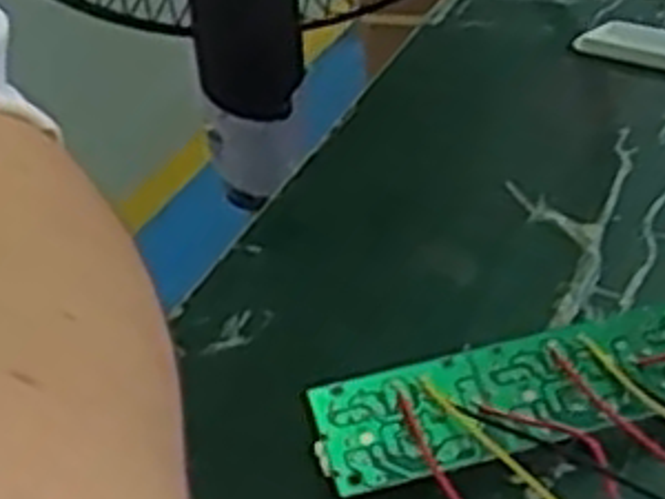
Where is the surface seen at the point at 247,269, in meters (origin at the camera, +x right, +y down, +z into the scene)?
(-0.023, 0.005, 0.366)

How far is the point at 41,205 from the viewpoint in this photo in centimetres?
27.3

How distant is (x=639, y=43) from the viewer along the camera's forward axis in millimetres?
480

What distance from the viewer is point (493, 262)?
354 millimetres

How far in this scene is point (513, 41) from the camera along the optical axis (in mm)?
527

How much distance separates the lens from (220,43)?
0.745 metres

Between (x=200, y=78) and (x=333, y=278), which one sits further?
(x=200, y=78)

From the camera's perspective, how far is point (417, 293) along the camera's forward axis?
0.347m

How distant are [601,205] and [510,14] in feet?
0.630

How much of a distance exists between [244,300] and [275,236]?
0.127 feet

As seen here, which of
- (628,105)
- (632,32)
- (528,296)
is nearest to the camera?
(528,296)

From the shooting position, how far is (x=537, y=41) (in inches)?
20.36

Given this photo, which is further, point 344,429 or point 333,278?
point 333,278

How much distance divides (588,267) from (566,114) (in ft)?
0.398

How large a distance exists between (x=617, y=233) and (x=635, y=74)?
12.8cm

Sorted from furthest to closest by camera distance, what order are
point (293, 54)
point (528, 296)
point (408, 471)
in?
1. point (293, 54)
2. point (528, 296)
3. point (408, 471)

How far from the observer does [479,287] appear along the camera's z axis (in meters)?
0.344

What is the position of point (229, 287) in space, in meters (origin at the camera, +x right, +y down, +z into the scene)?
(-0.028, 0.010, 0.360)

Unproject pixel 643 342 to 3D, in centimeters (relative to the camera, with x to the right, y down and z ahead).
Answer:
(6.7, 2.0, 28.1)

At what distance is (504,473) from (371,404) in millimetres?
31

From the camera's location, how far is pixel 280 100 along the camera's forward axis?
781 millimetres

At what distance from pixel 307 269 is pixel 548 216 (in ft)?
0.232

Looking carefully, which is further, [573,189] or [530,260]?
[573,189]
